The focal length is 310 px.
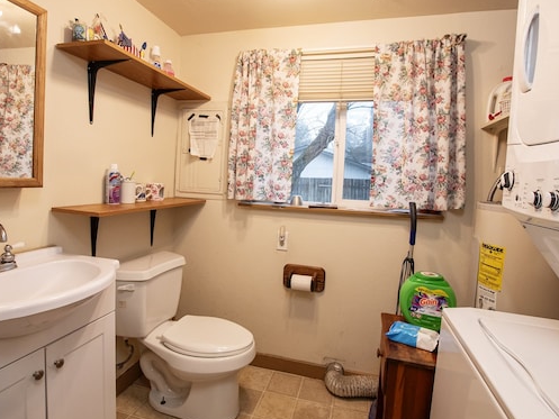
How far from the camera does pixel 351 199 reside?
6.88 ft

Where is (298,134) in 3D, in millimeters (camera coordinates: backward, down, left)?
(-2144, -531, -131)

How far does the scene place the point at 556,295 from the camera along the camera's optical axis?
48.4 inches

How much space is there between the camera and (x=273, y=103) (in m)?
2.02

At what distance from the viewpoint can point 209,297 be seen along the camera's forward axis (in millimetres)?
2292

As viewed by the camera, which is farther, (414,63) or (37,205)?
(414,63)

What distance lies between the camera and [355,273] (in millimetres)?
2028

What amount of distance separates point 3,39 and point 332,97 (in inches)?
64.8

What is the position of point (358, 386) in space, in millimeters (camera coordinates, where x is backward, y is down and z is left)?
(-1937, 1077, -476)

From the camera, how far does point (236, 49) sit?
2141 millimetres

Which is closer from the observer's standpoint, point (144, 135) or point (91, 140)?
point (91, 140)

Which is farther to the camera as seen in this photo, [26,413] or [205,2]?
[205,2]

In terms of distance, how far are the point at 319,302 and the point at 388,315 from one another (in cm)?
49

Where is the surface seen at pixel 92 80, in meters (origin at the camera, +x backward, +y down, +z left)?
(-1.52, -0.66, 0.95)

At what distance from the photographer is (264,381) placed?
208 centimetres

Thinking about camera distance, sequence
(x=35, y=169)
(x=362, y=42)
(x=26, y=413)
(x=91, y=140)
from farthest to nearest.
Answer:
(x=362, y=42) > (x=91, y=140) > (x=35, y=169) > (x=26, y=413)

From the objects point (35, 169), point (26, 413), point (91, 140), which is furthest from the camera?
point (91, 140)

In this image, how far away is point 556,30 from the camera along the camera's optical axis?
71 cm

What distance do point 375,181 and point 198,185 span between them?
1.24m

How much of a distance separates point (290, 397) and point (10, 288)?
1589 mm

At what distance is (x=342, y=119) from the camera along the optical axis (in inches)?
81.2

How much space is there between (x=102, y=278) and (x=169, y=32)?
1797 millimetres

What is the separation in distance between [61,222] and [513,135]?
1831mm
